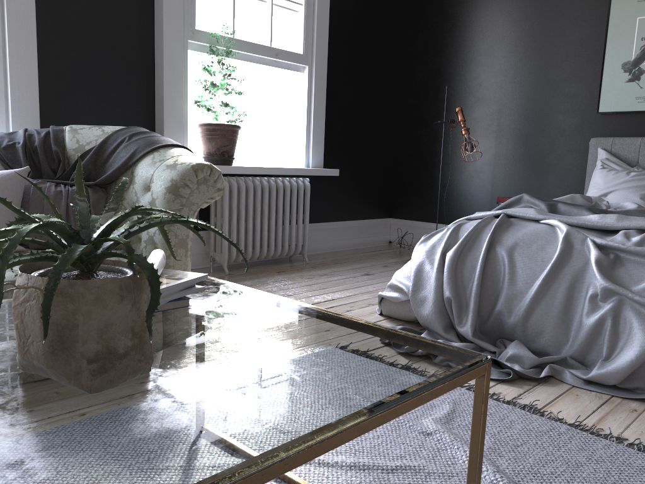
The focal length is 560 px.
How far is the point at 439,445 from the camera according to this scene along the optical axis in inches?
76.3

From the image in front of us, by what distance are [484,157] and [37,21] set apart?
434 cm

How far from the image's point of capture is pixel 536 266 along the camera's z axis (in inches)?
114

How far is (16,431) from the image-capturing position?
789 mm

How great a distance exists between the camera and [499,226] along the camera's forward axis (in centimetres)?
324

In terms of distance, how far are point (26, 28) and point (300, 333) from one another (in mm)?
3406

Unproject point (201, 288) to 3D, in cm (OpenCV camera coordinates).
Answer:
(-33, 10, 152)

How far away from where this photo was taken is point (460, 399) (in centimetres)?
233

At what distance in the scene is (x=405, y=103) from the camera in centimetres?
667

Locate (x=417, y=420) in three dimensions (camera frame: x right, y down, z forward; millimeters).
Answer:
(362, 636, 2130)

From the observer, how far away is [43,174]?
3.17 m

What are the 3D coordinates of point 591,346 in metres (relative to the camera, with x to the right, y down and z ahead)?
(1.27, 0.44, 2.64)

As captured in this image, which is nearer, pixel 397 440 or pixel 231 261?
pixel 397 440

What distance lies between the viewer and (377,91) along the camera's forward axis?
646 centimetres

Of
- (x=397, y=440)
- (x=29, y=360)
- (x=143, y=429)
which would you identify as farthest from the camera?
(x=397, y=440)

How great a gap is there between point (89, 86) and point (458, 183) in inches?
154

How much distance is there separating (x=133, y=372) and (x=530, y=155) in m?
5.44

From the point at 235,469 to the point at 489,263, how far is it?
8.47 ft

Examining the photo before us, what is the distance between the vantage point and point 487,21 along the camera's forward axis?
19.3 feet

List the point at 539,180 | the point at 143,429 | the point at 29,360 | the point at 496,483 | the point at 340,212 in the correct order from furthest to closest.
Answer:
the point at 340,212, the point at 539,180, the point at 496,483, the point at 29,360, the point at 143,429

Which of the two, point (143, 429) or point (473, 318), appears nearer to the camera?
point (143, 429)

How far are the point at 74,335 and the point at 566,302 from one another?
97.0 inches

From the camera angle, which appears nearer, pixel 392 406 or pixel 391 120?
pixel 392 406
